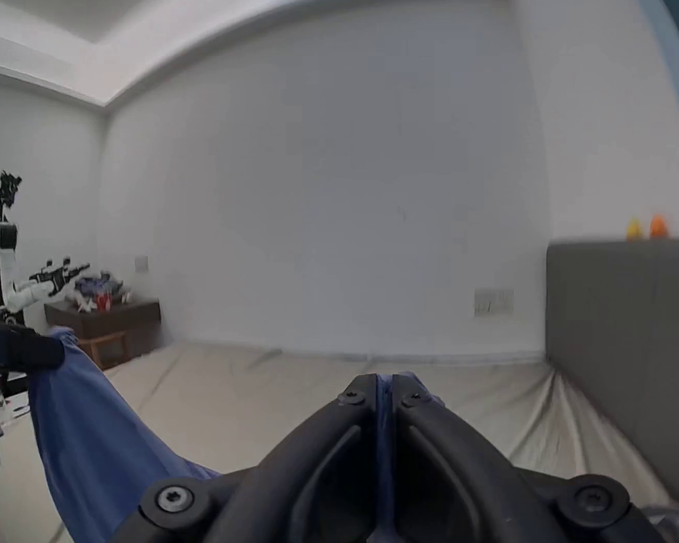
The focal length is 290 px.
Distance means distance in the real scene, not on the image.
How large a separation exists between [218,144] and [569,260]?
1800 millimetres

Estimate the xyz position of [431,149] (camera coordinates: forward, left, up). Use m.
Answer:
(1.172, -0.394, 0.539)

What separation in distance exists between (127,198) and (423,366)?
2.275m

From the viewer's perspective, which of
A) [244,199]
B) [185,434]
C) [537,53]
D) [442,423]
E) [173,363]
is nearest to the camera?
[442,423]

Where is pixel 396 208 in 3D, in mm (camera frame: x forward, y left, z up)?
(1249, -248, 275)

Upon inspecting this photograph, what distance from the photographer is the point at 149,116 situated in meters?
1.720

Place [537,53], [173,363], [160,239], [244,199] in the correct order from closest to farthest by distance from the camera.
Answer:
[537,53] < [173,363] < [244,199] < [160,239]

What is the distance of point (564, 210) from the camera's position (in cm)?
90.1

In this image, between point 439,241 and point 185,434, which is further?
point 439,241

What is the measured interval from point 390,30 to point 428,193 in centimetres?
91.3

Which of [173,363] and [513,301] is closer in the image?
[513,301]

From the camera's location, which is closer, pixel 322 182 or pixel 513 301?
pixel 513 301

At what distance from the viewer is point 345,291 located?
53.41 inches

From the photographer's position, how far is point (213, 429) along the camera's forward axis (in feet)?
2.552

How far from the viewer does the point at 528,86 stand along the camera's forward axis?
0.978m

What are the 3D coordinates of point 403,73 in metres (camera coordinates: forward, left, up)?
(1.164, -0.277, 0.943)

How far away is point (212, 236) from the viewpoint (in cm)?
157.7

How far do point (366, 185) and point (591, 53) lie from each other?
1041 millimetres

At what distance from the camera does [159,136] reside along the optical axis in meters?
1.685

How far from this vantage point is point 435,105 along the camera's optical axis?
113.9 centimetres

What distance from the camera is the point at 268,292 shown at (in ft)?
4.879

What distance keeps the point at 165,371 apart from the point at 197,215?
0.885 m

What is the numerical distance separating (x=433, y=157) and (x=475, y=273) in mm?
540
